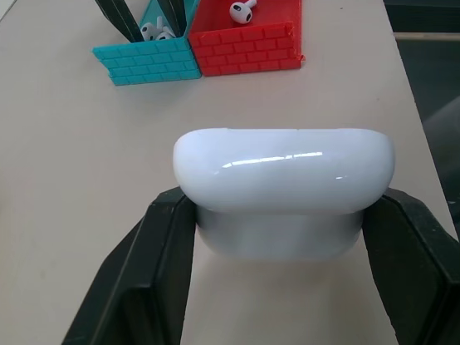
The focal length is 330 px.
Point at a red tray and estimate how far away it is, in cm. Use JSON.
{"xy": [227, 46], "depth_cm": 21.0}
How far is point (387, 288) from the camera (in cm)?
8.0
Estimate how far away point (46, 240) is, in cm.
18.1
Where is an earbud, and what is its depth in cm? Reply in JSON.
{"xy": [240, 11], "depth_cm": 24.7}
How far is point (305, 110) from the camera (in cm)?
19.8
